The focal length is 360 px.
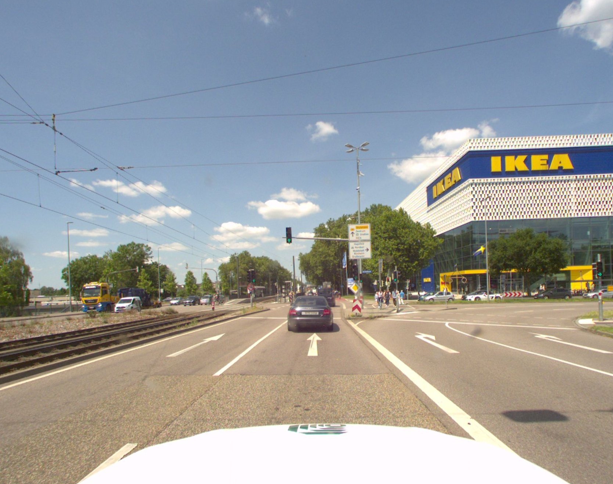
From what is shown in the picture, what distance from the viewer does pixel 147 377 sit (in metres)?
6.33

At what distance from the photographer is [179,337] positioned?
12.1 meters

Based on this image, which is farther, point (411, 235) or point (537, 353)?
point (411, 235)

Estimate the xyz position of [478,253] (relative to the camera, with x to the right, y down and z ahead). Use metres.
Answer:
(32.09, 2.22, 65.76)

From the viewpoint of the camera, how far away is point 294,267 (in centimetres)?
7365

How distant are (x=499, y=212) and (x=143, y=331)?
74.9 metres

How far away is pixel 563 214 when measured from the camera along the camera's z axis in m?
73.6

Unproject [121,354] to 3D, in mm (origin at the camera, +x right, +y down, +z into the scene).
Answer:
(-4625, 2801, 8713)

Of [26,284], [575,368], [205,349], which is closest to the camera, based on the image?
[575,368]

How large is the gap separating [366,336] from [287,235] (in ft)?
48.4

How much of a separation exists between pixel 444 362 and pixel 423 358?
63 centimetres

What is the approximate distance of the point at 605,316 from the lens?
20.6 metres

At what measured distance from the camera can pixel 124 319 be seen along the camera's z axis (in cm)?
2493

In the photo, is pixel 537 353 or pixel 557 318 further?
pixel 557 318

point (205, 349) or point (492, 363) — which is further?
point (205, 349)

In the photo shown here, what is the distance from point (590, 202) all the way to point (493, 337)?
270ft

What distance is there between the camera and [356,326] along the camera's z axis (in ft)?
51.4

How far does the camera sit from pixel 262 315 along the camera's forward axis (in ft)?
78.5

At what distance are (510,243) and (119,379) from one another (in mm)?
60232

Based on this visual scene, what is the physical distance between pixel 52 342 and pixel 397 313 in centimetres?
2007

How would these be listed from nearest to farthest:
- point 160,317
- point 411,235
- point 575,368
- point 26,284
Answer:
1. point 575,368
2. point 160,317
3. point 411,235
4. point 26,284

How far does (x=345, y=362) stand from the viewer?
292 inches

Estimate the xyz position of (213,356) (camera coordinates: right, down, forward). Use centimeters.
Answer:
(-224, 274, 833)
